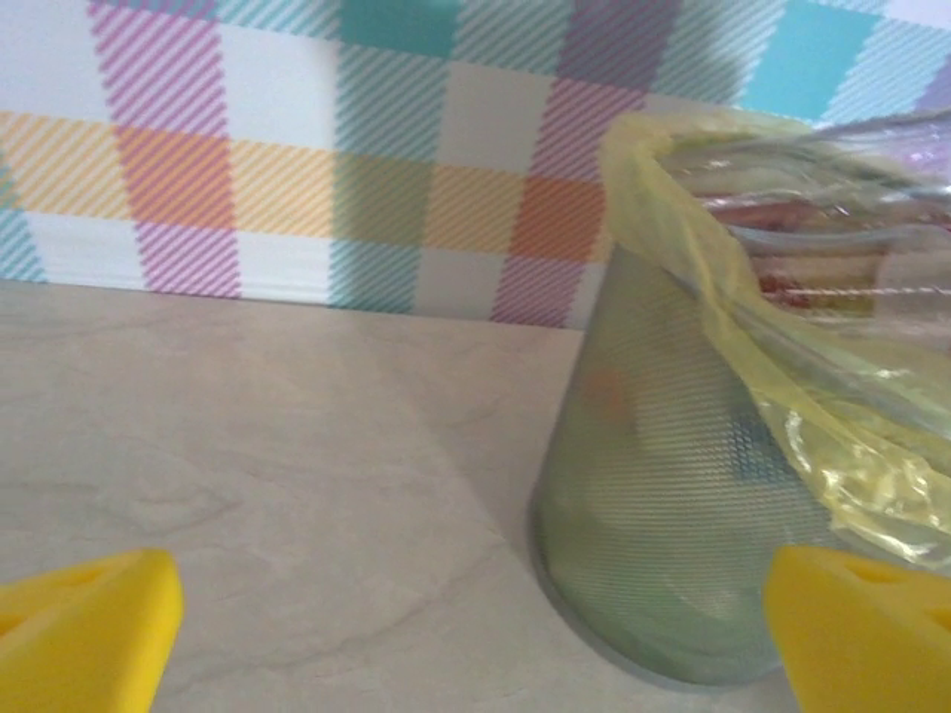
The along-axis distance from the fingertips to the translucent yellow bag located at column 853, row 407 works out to 0.10 m.
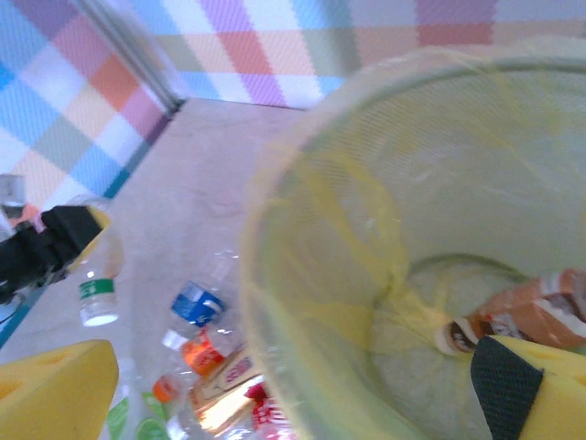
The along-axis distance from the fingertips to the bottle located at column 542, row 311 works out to 0.16 m.
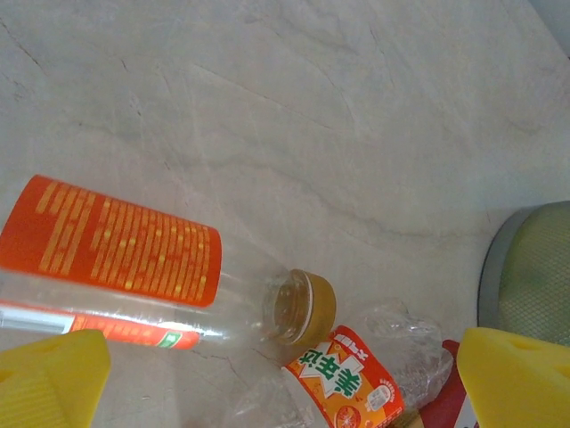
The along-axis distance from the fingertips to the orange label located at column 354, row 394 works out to 0.05 m.
